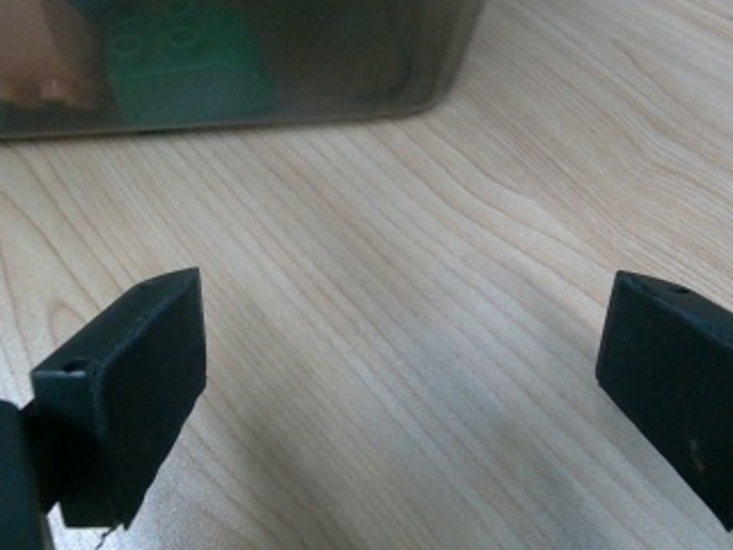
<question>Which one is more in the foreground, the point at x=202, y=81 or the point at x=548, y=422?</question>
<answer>point at x=548, y=422</answer>
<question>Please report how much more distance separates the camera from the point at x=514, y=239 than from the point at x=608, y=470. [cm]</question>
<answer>3.3</answer>
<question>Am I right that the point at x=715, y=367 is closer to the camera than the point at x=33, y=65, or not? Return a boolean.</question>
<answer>True</answer>
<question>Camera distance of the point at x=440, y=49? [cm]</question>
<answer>14.8</answer>
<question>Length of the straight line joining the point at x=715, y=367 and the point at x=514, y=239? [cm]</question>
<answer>8.2</answer>
